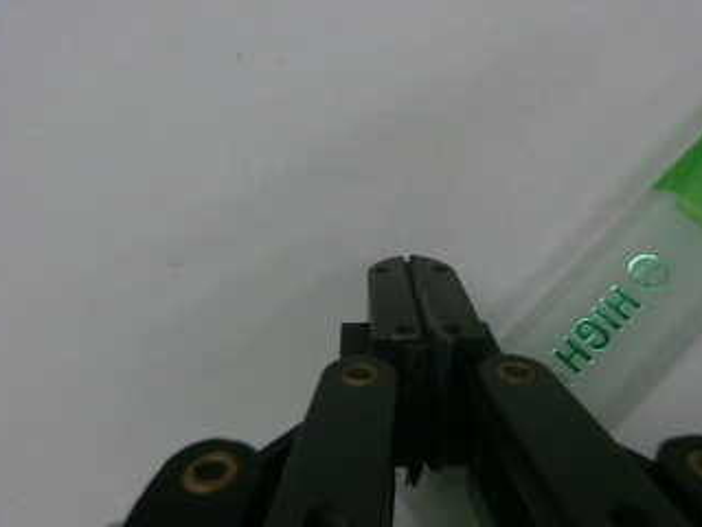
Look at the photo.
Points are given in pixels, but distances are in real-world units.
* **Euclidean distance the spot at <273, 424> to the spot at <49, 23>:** 19 centimeters
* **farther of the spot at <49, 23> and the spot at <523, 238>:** The spot at <49, 23>
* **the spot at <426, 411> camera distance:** 8 centimeters
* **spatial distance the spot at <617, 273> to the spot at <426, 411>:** 6 centimeters
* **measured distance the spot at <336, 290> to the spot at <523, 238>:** 5 centimeters
